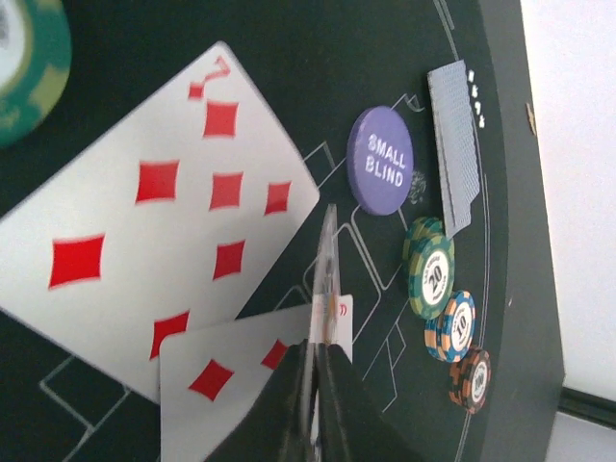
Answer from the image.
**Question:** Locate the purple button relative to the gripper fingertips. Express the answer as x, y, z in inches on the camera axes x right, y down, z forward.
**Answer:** (1.2, -2.7, 2.5)

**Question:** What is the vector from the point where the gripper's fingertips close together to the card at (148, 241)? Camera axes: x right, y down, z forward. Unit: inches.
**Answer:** (-1.6, -1.2, -0.1)

